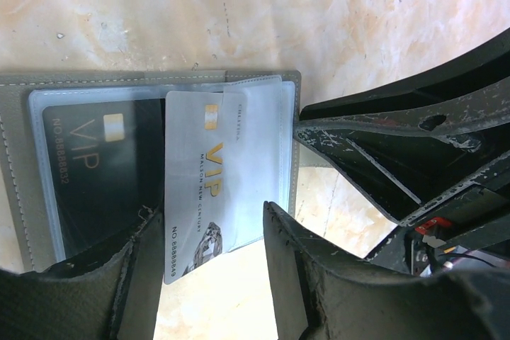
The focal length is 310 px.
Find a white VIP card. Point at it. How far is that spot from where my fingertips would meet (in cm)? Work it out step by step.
Where the fingertips would meet: pixel (214, 209), depth ≈ 14.9 cm
White VIP card: pixel (204, 115), depth ≈ 14.1 cm
Ahead = object depth − fingertip depth = 14.1 − 14.9 = -0.8 cm
Right of the fingertips ≈ -0.5 cm
Down from the fingertips ≈ -4.4 cm
Straight-line distance = √(ahead² + right² + down²) = √((-0.8)² + (-0.5)² + (-4.4)²) = 4.5 cm
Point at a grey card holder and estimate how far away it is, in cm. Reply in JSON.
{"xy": [8, 88], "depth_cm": 11.1}
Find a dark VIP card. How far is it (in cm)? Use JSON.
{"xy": [104, 136], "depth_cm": 12.7}
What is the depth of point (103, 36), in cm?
12.4
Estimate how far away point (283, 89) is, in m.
0.180
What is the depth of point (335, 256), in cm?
8.4
